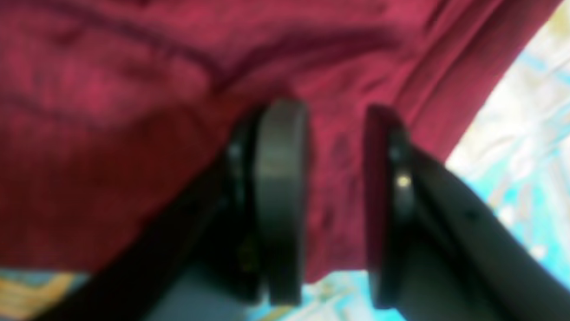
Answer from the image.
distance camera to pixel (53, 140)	12.7 cm
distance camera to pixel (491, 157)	16.6 cm
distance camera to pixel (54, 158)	12.6 cm
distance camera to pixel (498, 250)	6.9 cm
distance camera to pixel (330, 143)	13.5 cm
